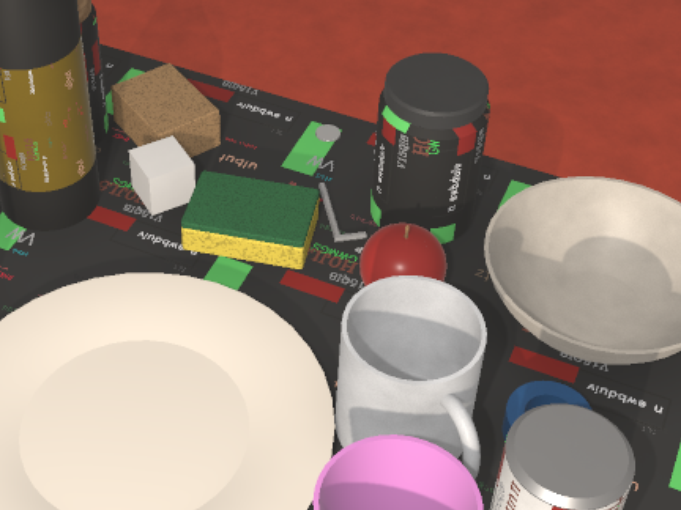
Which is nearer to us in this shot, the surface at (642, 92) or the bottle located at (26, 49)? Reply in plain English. That's the bottle located at (26, 49).
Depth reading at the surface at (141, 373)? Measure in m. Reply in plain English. 0.820 m or so.
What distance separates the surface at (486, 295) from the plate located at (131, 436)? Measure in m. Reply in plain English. 0.272 m
